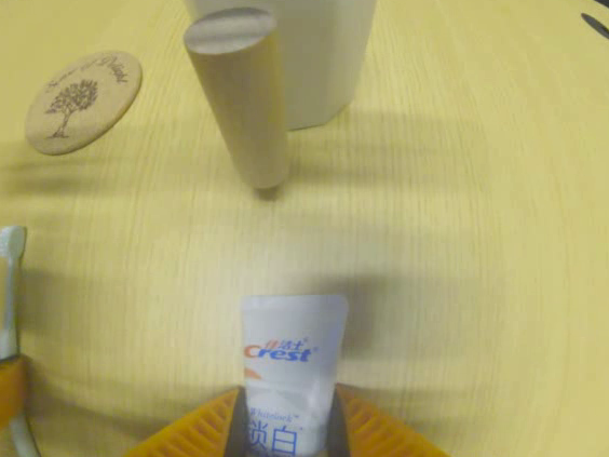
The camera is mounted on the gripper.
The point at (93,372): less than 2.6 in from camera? no
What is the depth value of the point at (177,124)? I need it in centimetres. 18.3 cm
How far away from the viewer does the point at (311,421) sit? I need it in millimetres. 111 mm
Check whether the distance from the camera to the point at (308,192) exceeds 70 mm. yes
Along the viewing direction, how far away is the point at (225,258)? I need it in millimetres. 162 mm
